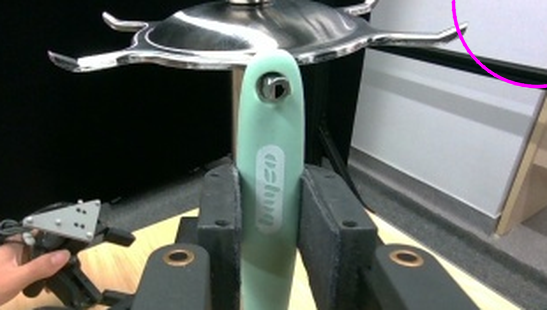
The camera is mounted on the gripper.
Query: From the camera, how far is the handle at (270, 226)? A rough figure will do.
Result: Maybe 104 mm.
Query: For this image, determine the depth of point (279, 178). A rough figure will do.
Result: Somewhere near 98 mm.
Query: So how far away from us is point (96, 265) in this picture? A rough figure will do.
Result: Roughly 564 mm.
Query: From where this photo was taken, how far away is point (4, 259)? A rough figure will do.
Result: 391 mm, roughly.
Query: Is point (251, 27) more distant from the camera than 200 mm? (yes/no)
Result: No.
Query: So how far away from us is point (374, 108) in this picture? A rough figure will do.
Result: Its depth is about 1820 mm.
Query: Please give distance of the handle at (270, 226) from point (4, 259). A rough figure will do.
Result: Somewhere around 424 mm.
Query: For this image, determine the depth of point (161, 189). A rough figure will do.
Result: It's 1861 mm away.
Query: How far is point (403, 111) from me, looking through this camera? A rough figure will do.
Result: Close to 1707 mm.
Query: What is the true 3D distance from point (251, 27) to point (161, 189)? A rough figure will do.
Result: Estimated: 1838 mm.
